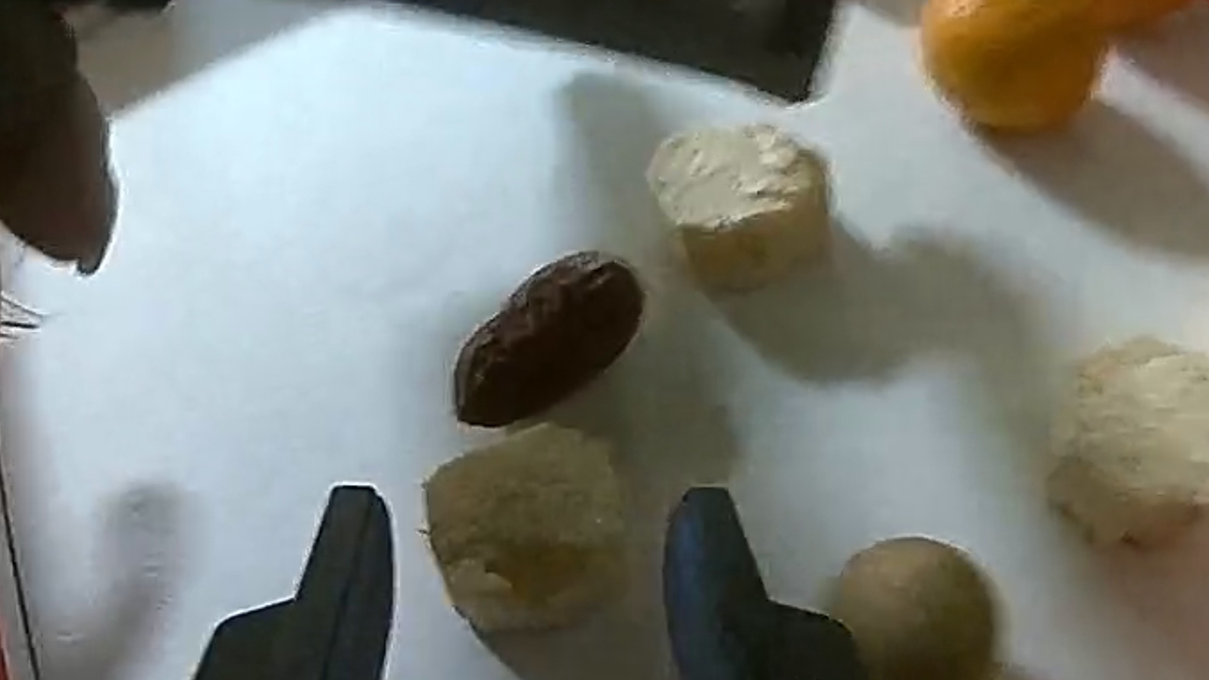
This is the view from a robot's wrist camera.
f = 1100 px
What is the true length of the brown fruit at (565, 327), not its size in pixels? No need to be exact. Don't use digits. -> three centimetres
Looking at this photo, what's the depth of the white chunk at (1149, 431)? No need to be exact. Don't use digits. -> twelve centimetres
